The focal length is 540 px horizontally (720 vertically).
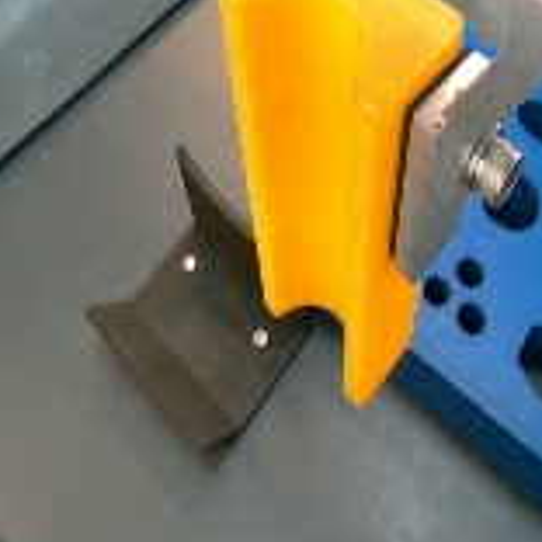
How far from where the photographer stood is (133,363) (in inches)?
14.58

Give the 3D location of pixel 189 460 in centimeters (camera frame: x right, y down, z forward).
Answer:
(-5.5, 9.8, 37.8)

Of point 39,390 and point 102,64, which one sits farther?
point 102,64

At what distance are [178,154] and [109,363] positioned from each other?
127 mm

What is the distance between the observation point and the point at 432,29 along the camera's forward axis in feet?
0.37

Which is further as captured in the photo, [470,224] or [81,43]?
[81,43]

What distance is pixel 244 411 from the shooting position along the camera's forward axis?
15.01 inches

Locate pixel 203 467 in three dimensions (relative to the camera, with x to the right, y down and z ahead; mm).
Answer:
(-46, 101, 376)

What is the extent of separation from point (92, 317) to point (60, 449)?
0.239 feet

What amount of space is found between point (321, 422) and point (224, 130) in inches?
8.71

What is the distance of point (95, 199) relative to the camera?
473mm

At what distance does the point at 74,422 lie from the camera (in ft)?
1.30

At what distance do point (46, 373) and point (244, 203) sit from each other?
18.0 centimetres

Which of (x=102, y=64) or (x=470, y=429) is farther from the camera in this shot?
(x=102, y=64)

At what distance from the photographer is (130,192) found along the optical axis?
1.554ft

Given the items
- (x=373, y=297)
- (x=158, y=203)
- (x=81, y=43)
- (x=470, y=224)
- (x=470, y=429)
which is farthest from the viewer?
(x=81, y=43)

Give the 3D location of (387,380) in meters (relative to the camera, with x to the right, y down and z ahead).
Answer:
(0.084, 0.059, 0.387)

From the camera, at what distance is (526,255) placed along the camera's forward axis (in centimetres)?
35.9

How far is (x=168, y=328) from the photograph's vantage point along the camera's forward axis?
41.2 cm

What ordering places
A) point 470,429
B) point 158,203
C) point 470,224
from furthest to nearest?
point 158,203 → point 470,224 → point 470,429

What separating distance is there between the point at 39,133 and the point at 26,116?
0.02 m

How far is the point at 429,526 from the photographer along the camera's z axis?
346mm
